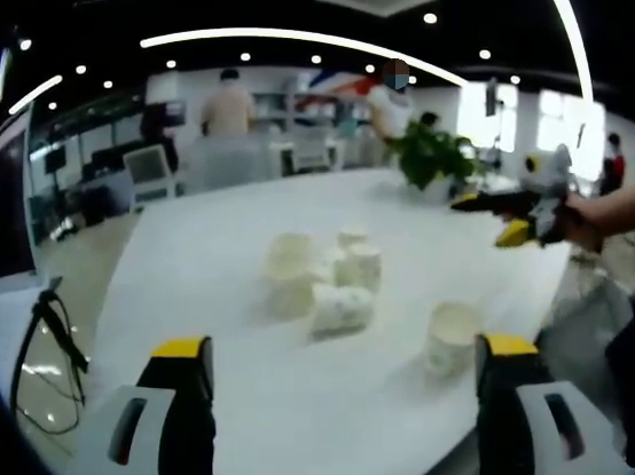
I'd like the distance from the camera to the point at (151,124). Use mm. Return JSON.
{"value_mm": 2095}

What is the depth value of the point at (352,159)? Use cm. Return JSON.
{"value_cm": 334.7}

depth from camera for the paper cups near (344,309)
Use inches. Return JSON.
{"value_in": 12.4}

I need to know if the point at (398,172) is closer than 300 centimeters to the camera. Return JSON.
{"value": true}

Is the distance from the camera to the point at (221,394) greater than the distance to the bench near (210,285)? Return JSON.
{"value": false}

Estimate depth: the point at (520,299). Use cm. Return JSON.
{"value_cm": 34.7}

